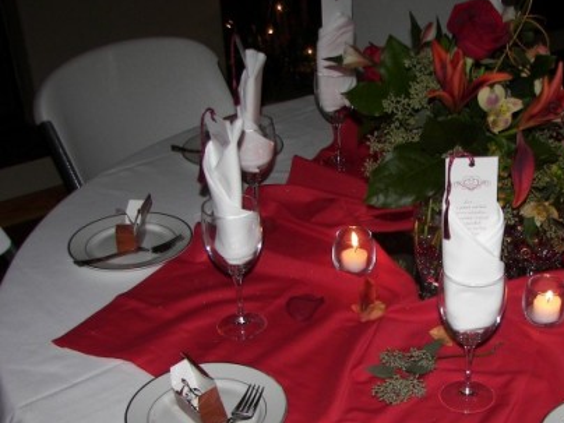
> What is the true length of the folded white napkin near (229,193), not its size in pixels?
roughly 20 cm
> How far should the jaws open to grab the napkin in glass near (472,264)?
roughly 7 cm
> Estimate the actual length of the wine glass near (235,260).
roughly 19 cm
